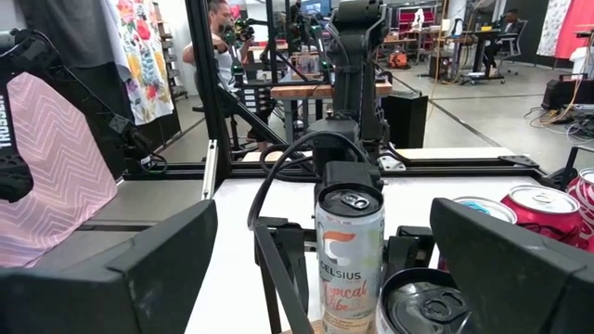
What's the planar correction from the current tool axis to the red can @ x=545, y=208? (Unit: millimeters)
right 218; down 77
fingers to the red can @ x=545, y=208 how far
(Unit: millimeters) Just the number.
275
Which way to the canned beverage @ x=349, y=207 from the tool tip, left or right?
right
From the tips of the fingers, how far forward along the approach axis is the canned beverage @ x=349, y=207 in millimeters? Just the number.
122
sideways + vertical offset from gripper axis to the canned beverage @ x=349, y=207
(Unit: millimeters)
right 33; down 61
